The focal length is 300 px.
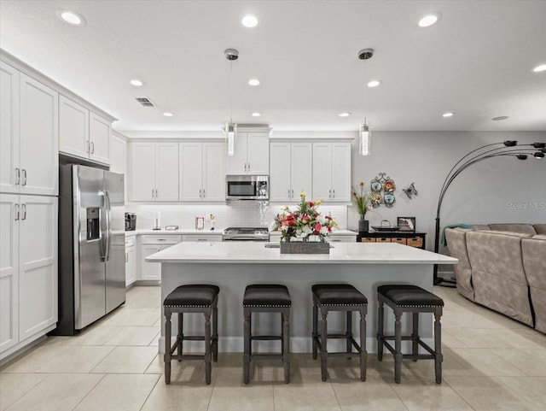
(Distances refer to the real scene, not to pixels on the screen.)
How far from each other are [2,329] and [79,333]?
31.9 inches

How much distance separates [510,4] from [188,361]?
3.58 meters

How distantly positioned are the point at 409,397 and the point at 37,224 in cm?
341

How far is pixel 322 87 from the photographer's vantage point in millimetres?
3525

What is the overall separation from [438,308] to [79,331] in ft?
11.2

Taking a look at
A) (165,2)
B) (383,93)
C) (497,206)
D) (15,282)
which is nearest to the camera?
(165,2)

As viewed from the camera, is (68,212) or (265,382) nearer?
(265,382)

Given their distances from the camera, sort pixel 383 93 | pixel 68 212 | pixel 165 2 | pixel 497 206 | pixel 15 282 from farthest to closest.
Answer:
pixel 497 206
pixel 383 93
pixel 68 212
pixel 15 282
pixel 165 2

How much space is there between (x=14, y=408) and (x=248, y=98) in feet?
11.9

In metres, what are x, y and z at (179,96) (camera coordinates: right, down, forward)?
(-1.20, -1.40, 3.81)

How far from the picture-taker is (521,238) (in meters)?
3.29

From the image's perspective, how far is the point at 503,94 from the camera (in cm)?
373

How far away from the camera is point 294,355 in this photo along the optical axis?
2680mm

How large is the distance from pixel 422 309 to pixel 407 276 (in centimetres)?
50

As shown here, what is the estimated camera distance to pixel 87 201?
319 centimetres

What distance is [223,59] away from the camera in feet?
9.34

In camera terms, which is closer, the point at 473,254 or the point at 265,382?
the point at 265,382

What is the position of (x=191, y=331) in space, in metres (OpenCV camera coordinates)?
(-0.74, 1.14, 2.71)

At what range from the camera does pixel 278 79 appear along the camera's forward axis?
331 centimetres

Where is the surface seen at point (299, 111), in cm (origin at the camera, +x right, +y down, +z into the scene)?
(40, -140, 443)

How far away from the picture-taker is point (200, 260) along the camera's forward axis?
7.66ft

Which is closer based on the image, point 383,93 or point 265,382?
point 265,382

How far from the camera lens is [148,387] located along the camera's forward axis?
7.25 feet
